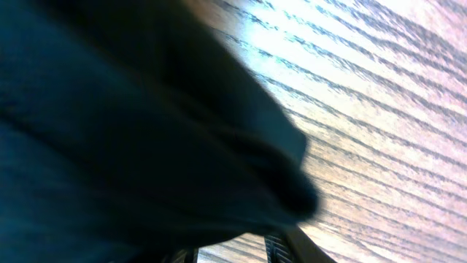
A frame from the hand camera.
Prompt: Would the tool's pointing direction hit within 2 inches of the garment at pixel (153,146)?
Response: Yes.

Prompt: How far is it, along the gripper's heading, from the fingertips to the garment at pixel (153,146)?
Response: About 0.4 inches.

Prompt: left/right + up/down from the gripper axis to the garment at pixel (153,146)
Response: 1.2 inches to the left, then 1.1 inches up.

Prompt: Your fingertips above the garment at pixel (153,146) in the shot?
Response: No.

